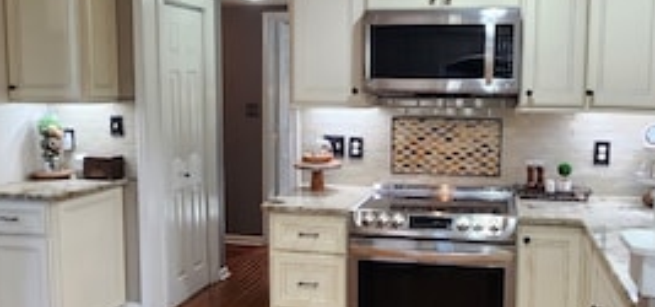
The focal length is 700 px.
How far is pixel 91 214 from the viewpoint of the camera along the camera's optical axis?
3899mm

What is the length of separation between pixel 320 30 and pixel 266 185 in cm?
283

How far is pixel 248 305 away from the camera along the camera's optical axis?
15.0 ft

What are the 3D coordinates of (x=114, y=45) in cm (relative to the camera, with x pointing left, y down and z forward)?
(121, -61, 411)

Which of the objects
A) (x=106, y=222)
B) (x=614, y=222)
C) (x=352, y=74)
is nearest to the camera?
(x=614, y=222)

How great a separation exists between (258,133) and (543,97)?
333cm

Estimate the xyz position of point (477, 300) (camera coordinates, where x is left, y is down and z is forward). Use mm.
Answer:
(-652, 638, 2960)

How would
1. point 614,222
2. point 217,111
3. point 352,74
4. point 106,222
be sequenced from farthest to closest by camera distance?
point 217,111
point 106,222
point 352,74
point 614,222

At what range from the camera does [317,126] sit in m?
3.86

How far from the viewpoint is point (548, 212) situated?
9.72 feet

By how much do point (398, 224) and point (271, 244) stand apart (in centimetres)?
63

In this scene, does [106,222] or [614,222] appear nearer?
[614,222]

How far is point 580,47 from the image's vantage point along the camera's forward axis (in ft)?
10.2

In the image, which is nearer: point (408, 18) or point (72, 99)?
point (408, 18)

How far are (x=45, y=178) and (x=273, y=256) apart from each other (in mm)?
1629

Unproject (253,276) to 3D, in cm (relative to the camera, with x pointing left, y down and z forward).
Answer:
(54, 93, 529)

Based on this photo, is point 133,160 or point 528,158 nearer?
point 528,158

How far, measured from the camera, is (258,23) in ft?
19.7

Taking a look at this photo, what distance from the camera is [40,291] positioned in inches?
144

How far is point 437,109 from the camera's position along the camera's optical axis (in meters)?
3.58

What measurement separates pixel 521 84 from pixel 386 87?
0.62 metres

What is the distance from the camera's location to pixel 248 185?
6.23 meters

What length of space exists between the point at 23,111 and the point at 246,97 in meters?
2.26
